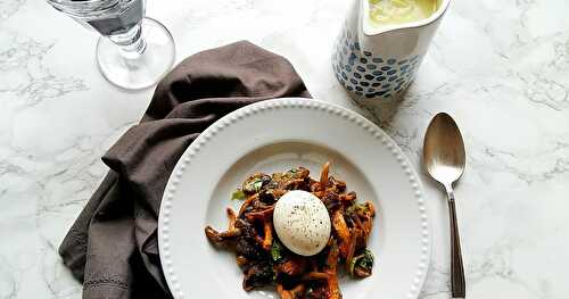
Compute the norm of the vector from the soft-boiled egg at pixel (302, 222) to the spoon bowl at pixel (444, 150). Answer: approximately 15.2 cm
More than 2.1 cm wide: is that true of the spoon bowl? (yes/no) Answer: yes
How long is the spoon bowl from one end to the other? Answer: approximately 6.4 cm
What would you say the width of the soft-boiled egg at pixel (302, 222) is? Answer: approximately 4.5 cm
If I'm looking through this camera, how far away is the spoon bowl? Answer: approximately 90.6 cm
